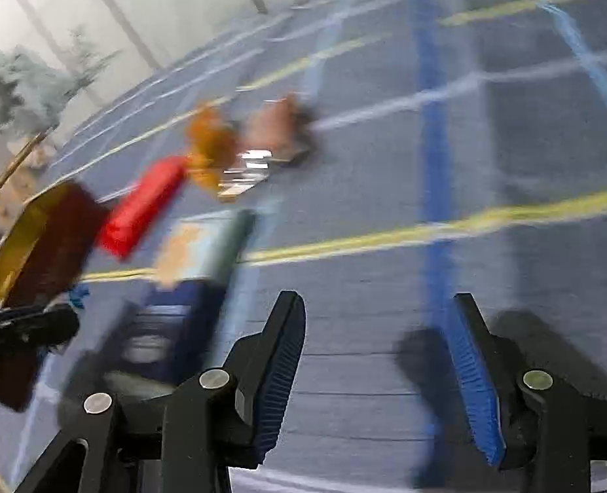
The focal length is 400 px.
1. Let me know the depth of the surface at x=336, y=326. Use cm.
16.7 cm.
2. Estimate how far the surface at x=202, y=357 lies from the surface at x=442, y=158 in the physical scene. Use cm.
15.8 cm.
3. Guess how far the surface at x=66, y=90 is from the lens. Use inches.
61.3 in.
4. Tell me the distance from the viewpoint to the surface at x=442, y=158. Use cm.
19.1 cm.
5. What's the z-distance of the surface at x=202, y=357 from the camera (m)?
0.196 m.
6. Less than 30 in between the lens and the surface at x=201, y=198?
Yes.
